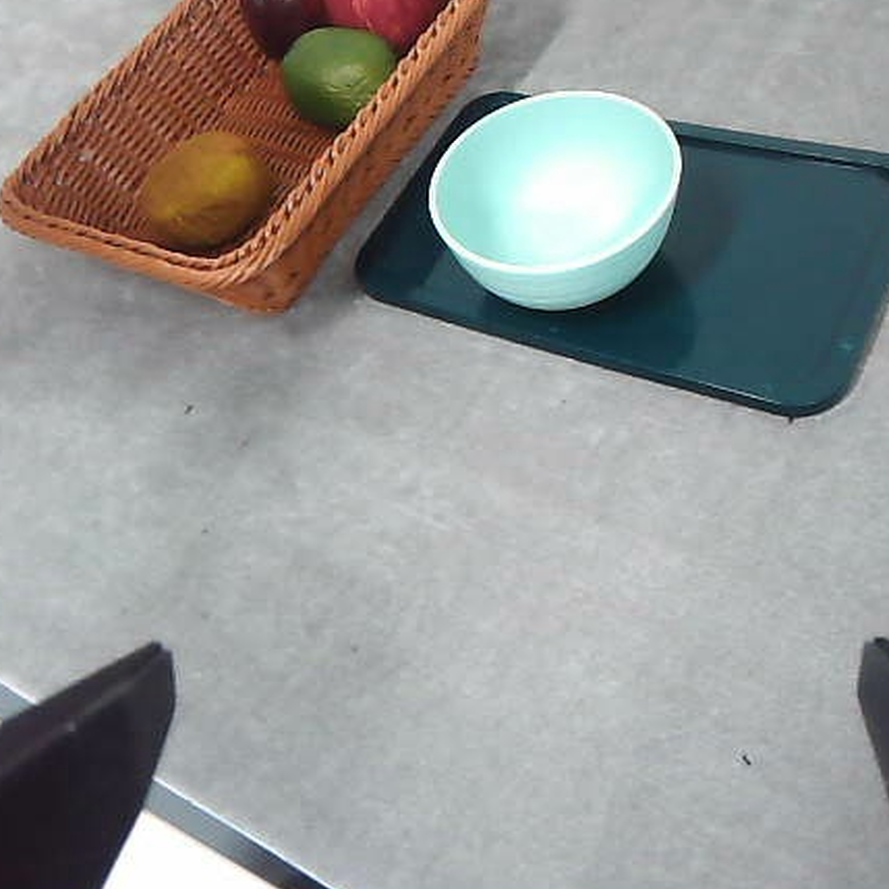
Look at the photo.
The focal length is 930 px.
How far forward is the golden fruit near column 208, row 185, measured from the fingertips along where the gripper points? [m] 0.414 meters along the approach axis.
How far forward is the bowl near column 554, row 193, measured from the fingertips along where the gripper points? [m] 0.404 meters along the approach axis.
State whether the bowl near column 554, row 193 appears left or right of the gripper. right
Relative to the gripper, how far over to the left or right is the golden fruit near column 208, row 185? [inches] Roughly 6.5 inches to the left for the golden fruit near column 208, row 185.
